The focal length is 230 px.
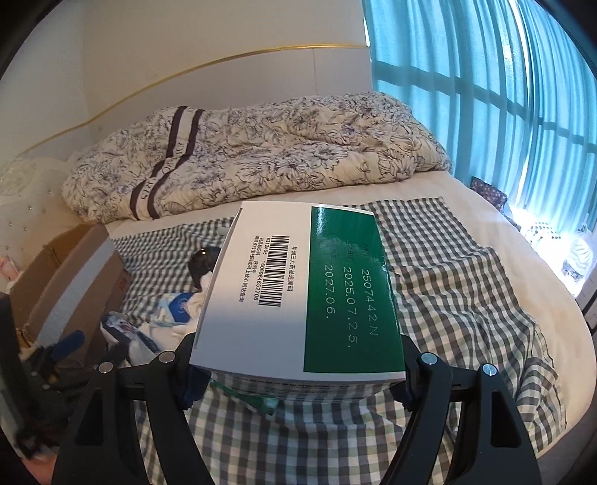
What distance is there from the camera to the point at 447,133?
1233 mm

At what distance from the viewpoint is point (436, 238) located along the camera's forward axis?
38.1cm

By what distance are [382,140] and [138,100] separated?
153.5 centimetres

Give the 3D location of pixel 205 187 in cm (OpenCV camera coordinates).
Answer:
(-26.5, -18.2, 60.8)

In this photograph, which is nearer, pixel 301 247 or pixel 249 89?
pixel 301 247

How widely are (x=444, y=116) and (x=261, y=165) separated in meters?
1.428

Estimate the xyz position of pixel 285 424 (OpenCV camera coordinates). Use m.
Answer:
(-0.012, 0.170, 0.180)

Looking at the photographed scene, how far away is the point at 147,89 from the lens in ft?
3.215

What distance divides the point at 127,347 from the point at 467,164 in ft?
6.880

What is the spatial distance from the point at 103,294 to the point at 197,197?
40.9 cm

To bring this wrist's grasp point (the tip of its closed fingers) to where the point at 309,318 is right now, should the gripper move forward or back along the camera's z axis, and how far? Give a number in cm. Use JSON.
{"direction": "back", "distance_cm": 4.7}

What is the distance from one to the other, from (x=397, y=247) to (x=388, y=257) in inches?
1.33

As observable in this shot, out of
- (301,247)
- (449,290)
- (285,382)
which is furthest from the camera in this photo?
(449,290)

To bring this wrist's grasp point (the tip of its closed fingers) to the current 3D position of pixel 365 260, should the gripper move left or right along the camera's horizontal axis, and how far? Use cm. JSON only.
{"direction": "right", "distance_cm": 2.9}

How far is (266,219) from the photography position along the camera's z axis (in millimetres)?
118

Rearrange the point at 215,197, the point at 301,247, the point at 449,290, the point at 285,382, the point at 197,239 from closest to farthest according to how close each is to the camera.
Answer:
the point at 285,382, the point at 301,247, the point at 449,290, the point at 197,239, the point at 215,197

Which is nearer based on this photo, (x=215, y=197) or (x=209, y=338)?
(x=209, y=338)

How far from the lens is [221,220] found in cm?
52.7

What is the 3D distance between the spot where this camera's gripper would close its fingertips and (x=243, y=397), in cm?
14.7

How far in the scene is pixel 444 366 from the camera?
67 millimetres

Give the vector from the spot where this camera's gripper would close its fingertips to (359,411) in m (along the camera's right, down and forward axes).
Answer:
(0.061, 0.124, 0.054)

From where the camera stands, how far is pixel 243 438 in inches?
6.63

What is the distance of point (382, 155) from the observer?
566 millimetres

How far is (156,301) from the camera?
338mm

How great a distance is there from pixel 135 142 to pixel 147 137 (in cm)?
7.8

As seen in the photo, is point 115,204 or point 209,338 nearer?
point 209,338

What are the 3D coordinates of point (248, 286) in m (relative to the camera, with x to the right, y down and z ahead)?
(-0.020, 0.014, 0.091)
